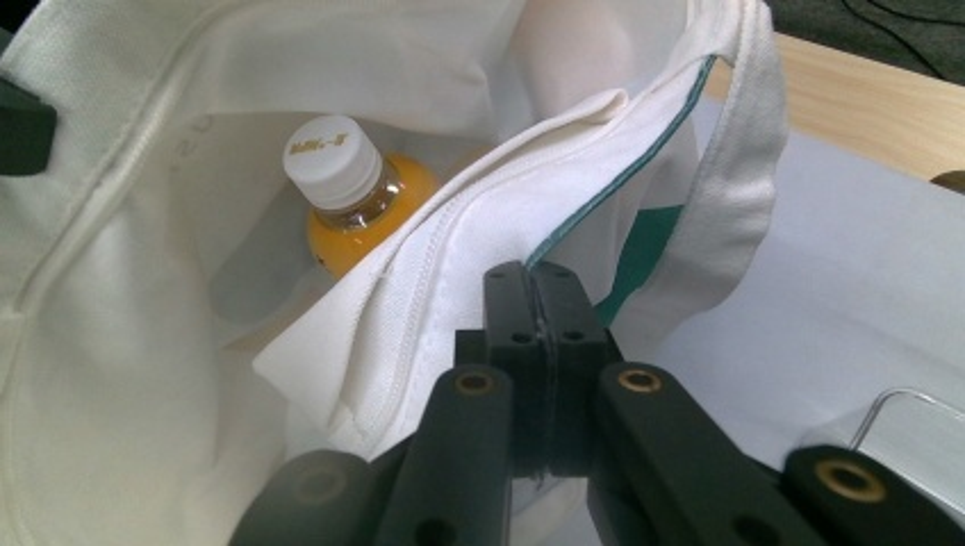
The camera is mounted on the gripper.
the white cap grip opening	2.8 centimetres
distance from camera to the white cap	16.2 centimetres
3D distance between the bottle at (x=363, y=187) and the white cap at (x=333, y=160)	1.4 centimetres
